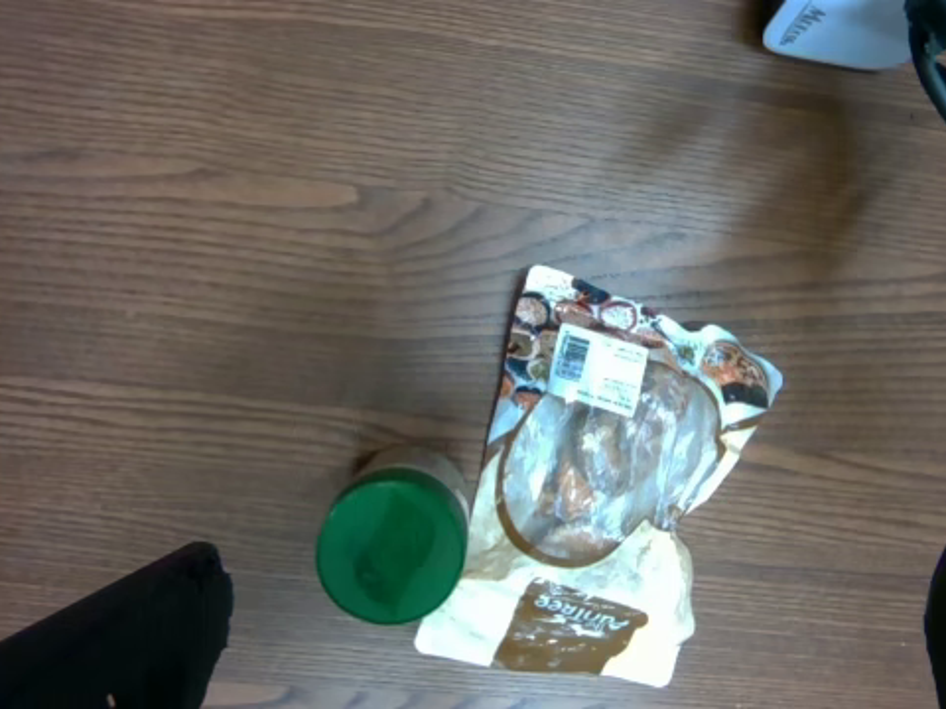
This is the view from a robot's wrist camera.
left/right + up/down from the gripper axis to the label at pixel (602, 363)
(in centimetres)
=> Right by 3.0 cm, then down by 8.1 cm
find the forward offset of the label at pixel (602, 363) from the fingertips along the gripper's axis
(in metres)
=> 0.233 m
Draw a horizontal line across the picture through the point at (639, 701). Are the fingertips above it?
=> Yes
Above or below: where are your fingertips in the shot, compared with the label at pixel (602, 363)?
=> Below
